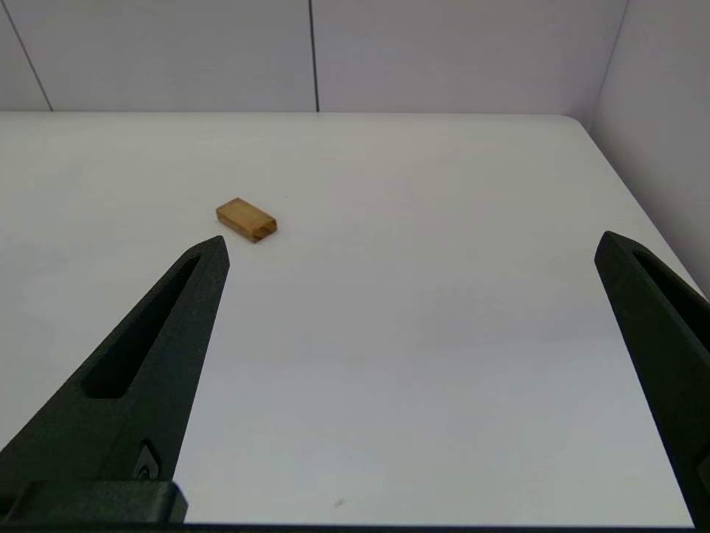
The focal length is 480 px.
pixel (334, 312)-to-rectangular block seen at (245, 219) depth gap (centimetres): 8.4
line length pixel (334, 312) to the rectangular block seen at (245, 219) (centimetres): 14.4
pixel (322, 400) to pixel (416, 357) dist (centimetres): 7.1
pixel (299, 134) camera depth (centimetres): 62.9
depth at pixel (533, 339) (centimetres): 33.7
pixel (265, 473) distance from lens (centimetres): 26.5
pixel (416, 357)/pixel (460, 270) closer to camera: pixel (416, 357)
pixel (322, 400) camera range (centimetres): 30.2
